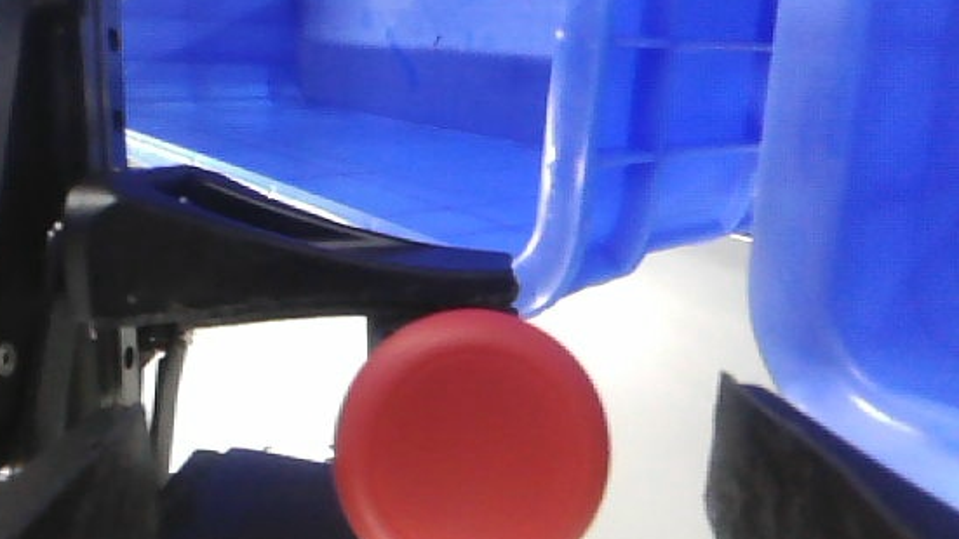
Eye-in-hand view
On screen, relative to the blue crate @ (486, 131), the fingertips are lower.
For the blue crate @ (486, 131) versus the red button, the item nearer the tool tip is the red button.
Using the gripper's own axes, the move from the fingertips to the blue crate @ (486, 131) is 3.2 cm right, 4.0 cm down and 33.8 cm forward.
